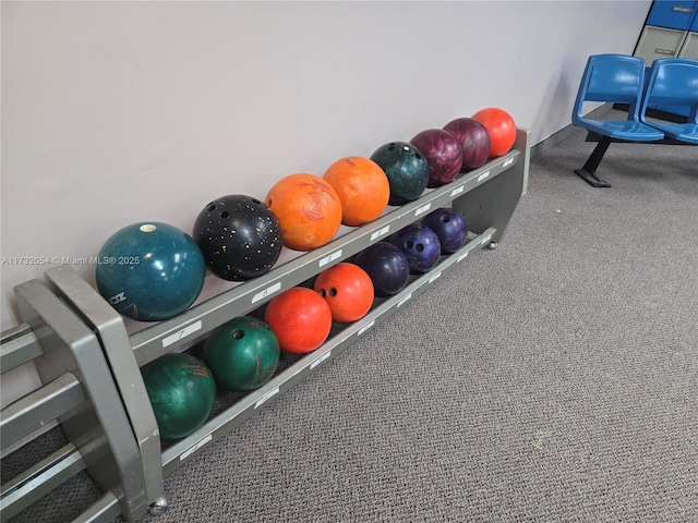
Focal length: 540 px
(1) How big is the maroon bowling ball near (440, 155) along its longest side? Use a full sentence.
Solution: In the real world, the longest dimension of the maroon bowling ball near (440, 155) is about 20 centimetres.
(2) What distance separates the maroon bowling ball near (440, 155) from the camera? Use a full sentence.
Solution: The camera's distance to the maroon bowling ball near (440, 155) comes out to 185 centimetres.
(3) Depth-wise, the teal bowling ball near (149, 271) or the orange bowling ball near (305, 210): which comes first? Use a full sentence.
Solution: Out of the teal bowling ball near (149, 271) and the orange bowling ball near (305, 210), closest to the camera is the teal bowling ball.
(4) Would a 9 centimetres slot accommodate the teal bowling ball near (149, 271) widthwise?
Solution: No.
(5) Any idea how far the teal bowling ball near (149, 271) is from the orange bowling ball near (305, 210)? Use a full sentence.
Solution: distance from the teal bowling ball near (149, 271) to the orange bowling ball near (305, 210) is roughly 44 centimetres
(6) How wide is the green bowling ball near (179, 393) from the gripper's point of view? Use a full sentence.
Solution: To fit around the green bowling ball near (179, 393), the fingers should spread 21 centimetres.
(7) What depth would a depth sensor at the camera report for the black speckled bowling ball near (238, 236)? Use a full sentence.
Solution: The image puts the black speckled bowling ball near (238, 236) at a depth of 131 centimetres.
